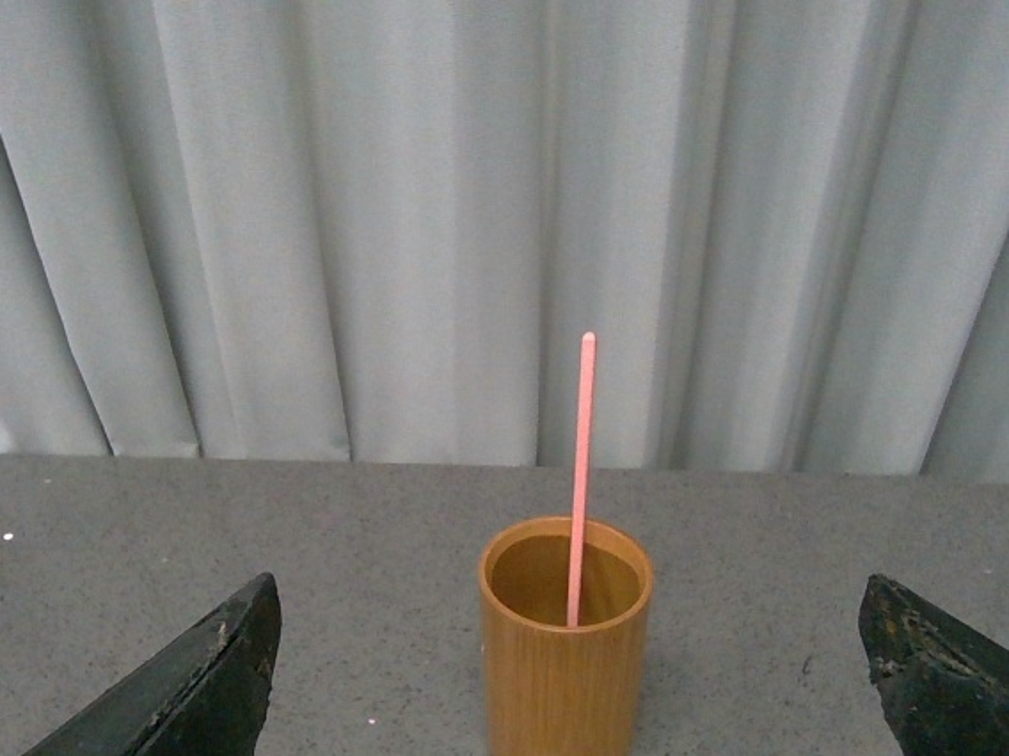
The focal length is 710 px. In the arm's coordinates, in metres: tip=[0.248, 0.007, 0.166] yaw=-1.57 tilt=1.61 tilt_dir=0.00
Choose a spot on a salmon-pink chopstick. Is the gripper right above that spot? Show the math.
Salmon-pink chopstick: at (590, 338)
Where the gripper would land: below the image
Gap right in the image ≈ 0.037 m
Gap up in the image ≈ 0.263 m
Image right, in the arm's axes = (cos(yaw), sin(yaw)) = (cos(-1.57), sin(-1.57)) = (0.001, -1.000)
Image up, in the arm's axes = (-sin(yaw), cos(yaw)) = (1.000, 0.001)
Move = gap right × image right + gap up × image up = 0.037 × (0.001, -1.000) + 0.263 × (1.000, 0.001) = (0.263, -0.037) m
New position = tip + move = (0.248, 0.007) + (0.263, -0.037) = (0.511, -0.030) m
Length of the move = √(0.263² + (-0.037)²) = 0.266 m
Lined up (within 0.02 m)? 0.266 ≥ 0.02, so no
